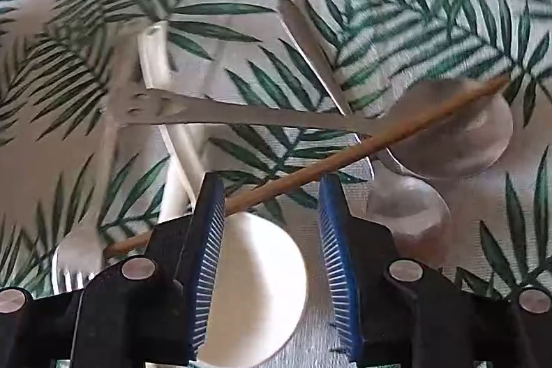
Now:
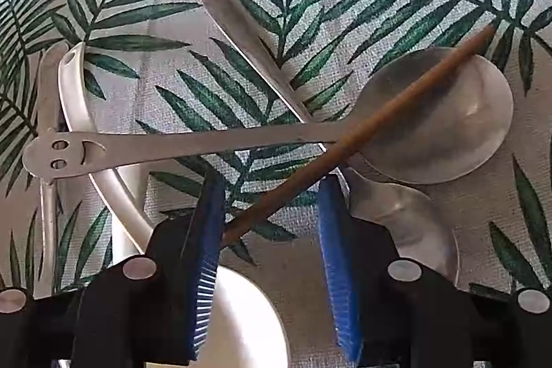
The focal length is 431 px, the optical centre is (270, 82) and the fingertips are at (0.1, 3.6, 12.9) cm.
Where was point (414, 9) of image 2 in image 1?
[447, 46]
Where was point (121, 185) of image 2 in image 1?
[187, 138]
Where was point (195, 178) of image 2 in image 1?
[244, 147]
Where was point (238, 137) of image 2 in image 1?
[293, 117]
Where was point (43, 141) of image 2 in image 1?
[125, 92]
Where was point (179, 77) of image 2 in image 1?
[247, 65]
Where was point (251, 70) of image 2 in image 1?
[309, 70]
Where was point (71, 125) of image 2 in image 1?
[152, 83]
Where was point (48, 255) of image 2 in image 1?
[100, 189]
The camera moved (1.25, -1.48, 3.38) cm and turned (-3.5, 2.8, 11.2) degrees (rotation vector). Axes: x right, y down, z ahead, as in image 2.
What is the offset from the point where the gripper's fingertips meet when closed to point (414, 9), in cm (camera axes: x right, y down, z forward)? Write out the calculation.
In image 1: (447, 46)
Lens distortion: too large to triangulate
Depth ≈ 14.4 cm
Right of the camera ≈ 5.0 cm
Down from the camera ≈ -2.6 cm
Offset = (right, down, depth) - fingertips = (5.0, -2.6, 14.4) - (0.1, 3.6, 12.9) = (4.9, -6.2, 1.5) cm
Between the fingers? no
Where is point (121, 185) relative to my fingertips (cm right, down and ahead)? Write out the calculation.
In image 1: (187, 138)
Lens distortion: too large to triangulate
Depth ≈ 13.9 cm
Right of the camera ≈ -5.1 cm
Down from the camera ≈ 3.5 cm
Offset = (right, down, depth) - fingertips = (-5.1, 3.5, 13.9) - (0.1, 3.6, 12.9) = (-5.2, -0.1, 1.0) cm
Between the fingers? no
